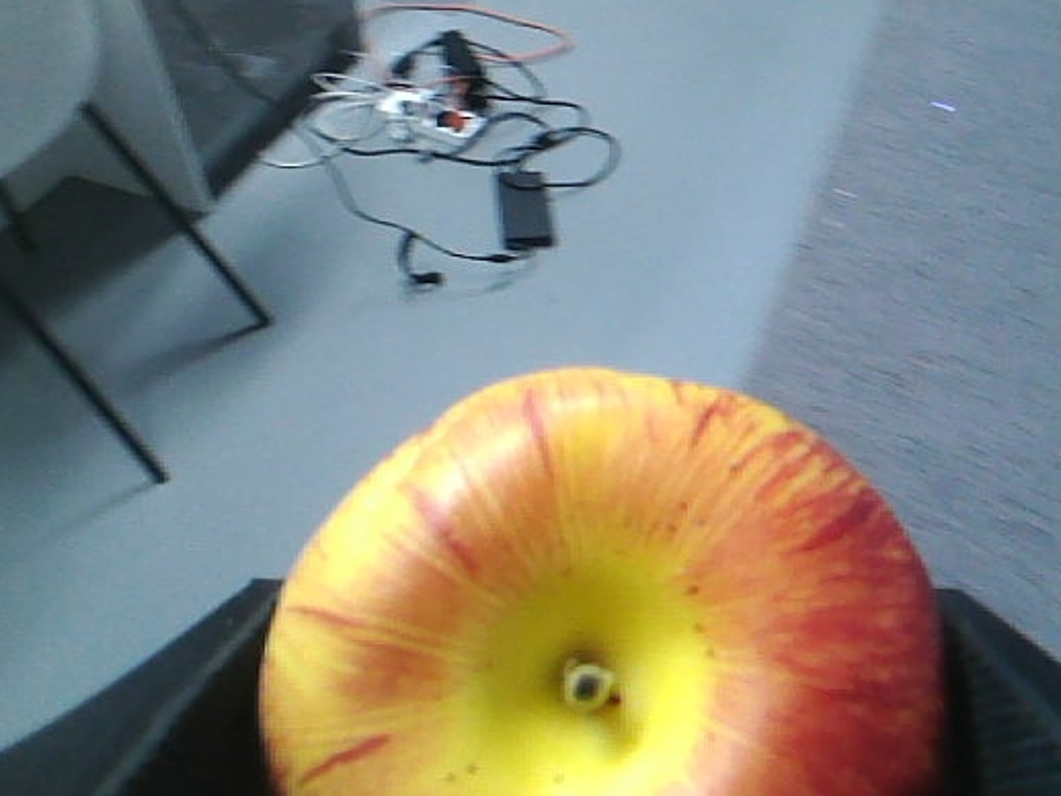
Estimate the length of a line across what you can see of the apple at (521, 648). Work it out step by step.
Real size: about 6.4 cm
Opposite edges: (267, 648), (938, 648)
Size in pixels = 938 - 267 = 671 px
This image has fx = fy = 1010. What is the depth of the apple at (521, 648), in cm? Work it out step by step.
Depth = focal length * real size / size in pixels = 1010 * 6.4 / 671 = 9.6 cm
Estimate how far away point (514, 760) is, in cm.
9.1
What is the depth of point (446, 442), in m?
0.113
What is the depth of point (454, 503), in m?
0.104
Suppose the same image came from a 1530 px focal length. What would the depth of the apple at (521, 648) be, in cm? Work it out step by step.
Depth = focal length * real size / size in pixels = 1530 * 6.4 / 671 = 14.6 cm
